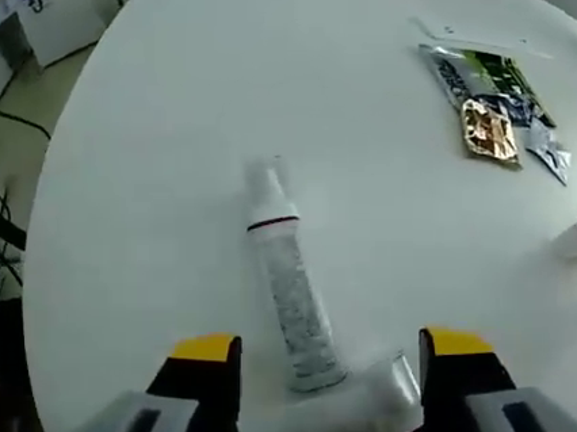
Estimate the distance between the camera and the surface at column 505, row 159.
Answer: 0.183 m
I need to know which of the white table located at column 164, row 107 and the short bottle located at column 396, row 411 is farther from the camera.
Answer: the white table
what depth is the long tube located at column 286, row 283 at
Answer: 0.128 m
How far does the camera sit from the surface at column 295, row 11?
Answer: 0.287 m
